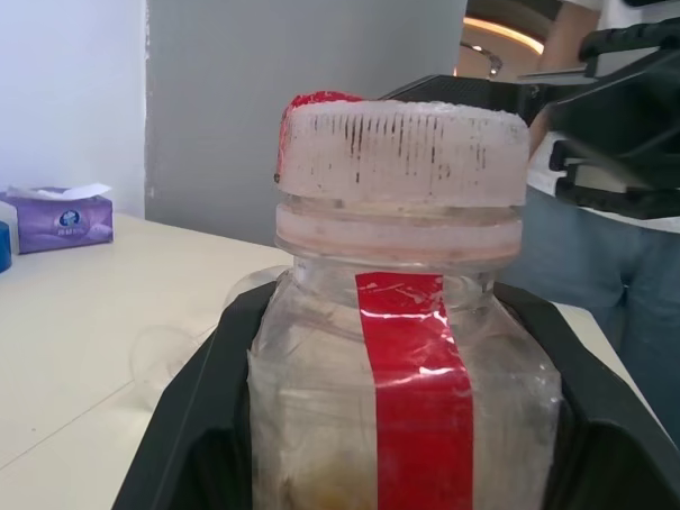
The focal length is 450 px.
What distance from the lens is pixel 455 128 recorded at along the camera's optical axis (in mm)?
62

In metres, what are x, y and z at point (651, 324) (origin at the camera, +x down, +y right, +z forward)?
(0.101, 0.454, 0.638)

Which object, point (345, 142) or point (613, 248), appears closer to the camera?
point (345, 142)

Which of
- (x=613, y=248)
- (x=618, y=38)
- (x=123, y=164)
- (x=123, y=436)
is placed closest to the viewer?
(x=618, y=38)

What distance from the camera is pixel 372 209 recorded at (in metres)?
0.063

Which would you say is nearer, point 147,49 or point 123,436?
point 123,436

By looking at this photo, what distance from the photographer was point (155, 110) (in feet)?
2.794

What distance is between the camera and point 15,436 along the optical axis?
0.279m

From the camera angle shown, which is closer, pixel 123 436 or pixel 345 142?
pixel 345 142

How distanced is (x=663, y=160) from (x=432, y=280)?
0.249 feet

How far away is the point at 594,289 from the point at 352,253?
0.708 meters

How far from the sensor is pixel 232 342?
0.071 m

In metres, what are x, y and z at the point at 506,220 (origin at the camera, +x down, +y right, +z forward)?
(-0.005, 0.025, 0.066)

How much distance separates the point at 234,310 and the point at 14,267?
1.933ft

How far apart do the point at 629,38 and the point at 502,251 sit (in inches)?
4.01

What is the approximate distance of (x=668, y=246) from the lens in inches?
23.79

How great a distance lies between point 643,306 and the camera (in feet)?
2.097

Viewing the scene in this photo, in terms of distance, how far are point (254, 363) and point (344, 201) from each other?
27 mm

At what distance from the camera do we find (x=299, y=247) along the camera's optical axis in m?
0.068

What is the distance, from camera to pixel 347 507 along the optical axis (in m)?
0.061

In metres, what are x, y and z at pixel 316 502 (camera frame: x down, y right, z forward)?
(0.035, -0.003, 0.062)

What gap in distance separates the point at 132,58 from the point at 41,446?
2.443 feet

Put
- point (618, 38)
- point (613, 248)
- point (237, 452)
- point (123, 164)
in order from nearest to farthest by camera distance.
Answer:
point (237, 452), point (618, 38), point (613, 248), point (123, 164)
